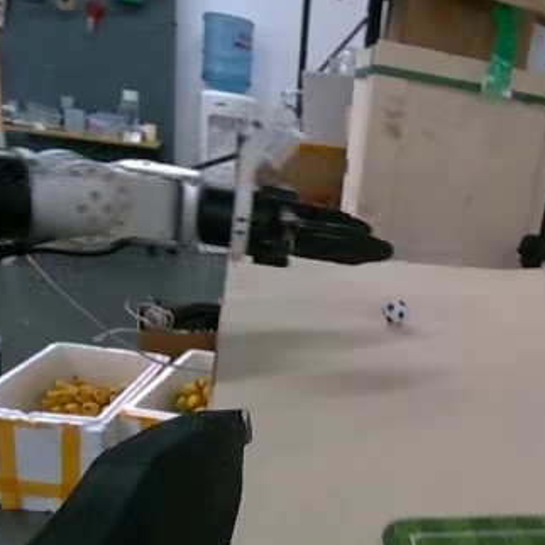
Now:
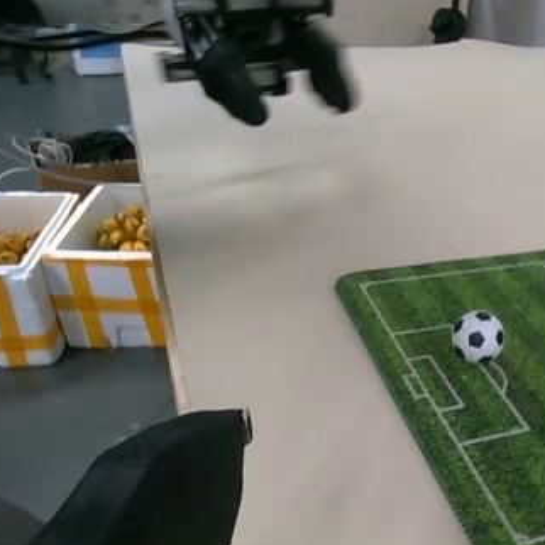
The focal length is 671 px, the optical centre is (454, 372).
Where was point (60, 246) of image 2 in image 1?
[138, 404]
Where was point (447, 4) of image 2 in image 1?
[535, 231]
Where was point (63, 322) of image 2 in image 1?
hidden
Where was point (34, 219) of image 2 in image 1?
[124, 375]
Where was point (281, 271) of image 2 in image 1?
[329, 507]
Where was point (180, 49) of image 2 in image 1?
moved
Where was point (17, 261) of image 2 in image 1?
[97, 413]
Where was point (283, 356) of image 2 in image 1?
out of view
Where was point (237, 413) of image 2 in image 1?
on the gripper
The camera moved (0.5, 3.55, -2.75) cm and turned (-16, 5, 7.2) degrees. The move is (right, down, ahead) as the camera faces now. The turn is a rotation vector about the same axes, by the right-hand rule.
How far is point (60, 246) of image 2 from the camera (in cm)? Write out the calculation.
Same point in image 1: (138, 404)
Lens distortion: too large to triangulate
Depth by eye ≈ 138.6 cm
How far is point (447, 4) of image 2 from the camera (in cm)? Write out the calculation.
Same point in image 1: (535, 231)
Lens distortion: small
Corrected for the turn = (535, 231) rotated by (16, -5, -7.2) degrees = (449, 13)
Parallax in y = 13 - 4 = 9 px, too small to triangulate
Depth by eye ≈ 120.3 cm
